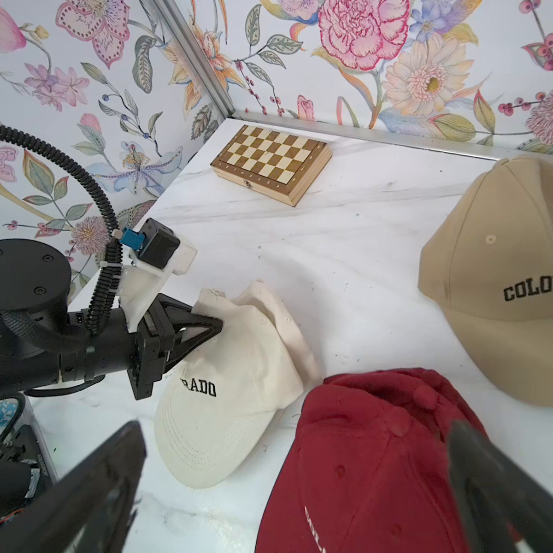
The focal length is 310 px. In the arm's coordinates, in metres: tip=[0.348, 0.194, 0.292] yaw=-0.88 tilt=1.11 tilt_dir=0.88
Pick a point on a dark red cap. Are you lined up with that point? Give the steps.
Dark red cap: at (361, 494)
Going straight down, the gripper lands at: (370, 471)
Gap right in the picture ≈ -0.008 m
Gap up in the picture ≈ -0.011 m
Picture right, in the arm's axes = (cos(yaw), sin(yaw)) = (cos(-0.88), sin(-0.88)) = (0.637, -0.771)
Picture up, in the arm's axes = (-sin(yaw), cos(yaw)) = (0.771, 0.637)
Move = gap right * picture right + gap up * picture up = -0.008 * (0.637, -0.771) + (-0.011) * (0.771, 0.637) = (-0.014, -0.001) m
Goal = tip + move = (0.348, 0.194) + (-0.014, -0.001) = (0.334, 0.193) m
Length of the move = sqrt((-0.014)^2 + (-0.001)^2) = 0.014 m
Lined up (within 0.02 m)? 0.014 < 0.02, so yes
